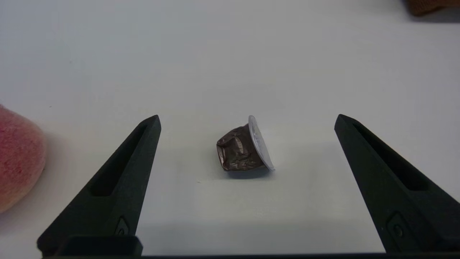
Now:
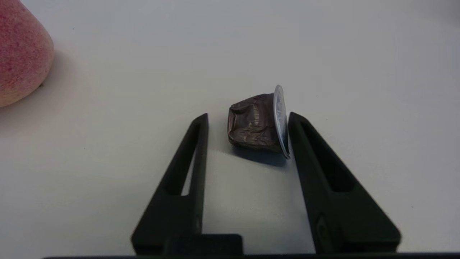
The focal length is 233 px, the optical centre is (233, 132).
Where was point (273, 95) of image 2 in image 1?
[248, 126]
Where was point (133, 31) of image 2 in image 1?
[107, 94]
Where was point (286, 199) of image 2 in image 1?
[283, 201]
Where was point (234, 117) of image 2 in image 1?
[222, 150]
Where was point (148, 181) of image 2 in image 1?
[169, 224]
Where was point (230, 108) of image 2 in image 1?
[217, 144]
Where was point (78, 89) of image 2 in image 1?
[78, 164]
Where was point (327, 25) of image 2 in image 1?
[273, 39]
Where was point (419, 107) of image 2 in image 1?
[363, 91]
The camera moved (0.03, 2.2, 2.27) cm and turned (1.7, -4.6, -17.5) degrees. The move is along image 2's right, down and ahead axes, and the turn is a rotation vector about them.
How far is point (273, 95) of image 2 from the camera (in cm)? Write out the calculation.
In image 1: (248, 126)
Lens distortion: small
Corrected for the turn = (248, 126) rotated by (-1.7, 4.6, 17.5) degrees = (267, 140)
Shift in y = 140 - 95 = 45 px
Pixels from centre = 140 - 132 = 8 px
Depth = (focal length × move down - pixels from centre × move ahead) / shift = (233 × 2.2 - 8 × 2.27) / 45 = (512.6 - 18.16) / 45 = 494.44 / 45 = 11.0 cm
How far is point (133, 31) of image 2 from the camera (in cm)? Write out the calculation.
In image 1: (107, 94)
Lens distortion: small
Corrected for the turn = (107, 94) rotated by (-1.7, 4.6, 17.5) degrees = (146, 70)
Shift in y = 70 - 31 = 39 px
Pixels from centre = 70 - 132 = -62 px
Depth = (focal length × move down - pixels from centre × move ahead) / shift = (233 × 2.2 - (-62) × 2.27) / 39 = (512.6 - (-140.74)) / 39 = 653.34 / 39 = 16.8 cm
